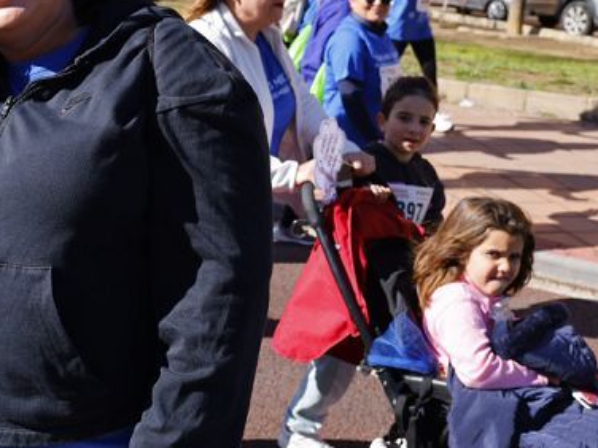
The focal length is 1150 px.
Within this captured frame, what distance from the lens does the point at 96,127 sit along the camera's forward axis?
1.72 metres

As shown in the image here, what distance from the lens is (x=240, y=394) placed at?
183 cm

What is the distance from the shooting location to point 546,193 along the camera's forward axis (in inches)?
346

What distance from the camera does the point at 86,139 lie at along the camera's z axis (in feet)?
5.65

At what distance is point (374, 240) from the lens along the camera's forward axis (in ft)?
11.8

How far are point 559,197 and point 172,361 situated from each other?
7.20m

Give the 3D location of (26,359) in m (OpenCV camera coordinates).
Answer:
(-0.43, 0.21, 1.79)

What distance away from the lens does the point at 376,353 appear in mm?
3341

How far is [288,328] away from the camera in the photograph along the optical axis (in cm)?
364

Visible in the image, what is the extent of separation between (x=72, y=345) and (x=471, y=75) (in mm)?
12405

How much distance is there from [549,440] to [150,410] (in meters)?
1.50

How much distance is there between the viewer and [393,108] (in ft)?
14.0

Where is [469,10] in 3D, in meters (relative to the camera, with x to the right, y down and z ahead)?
(3.61, -4.57, 24.71)

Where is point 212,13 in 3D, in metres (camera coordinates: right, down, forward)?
(-0.30, -0.72, 3.88)

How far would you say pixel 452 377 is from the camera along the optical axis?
3.20 meters
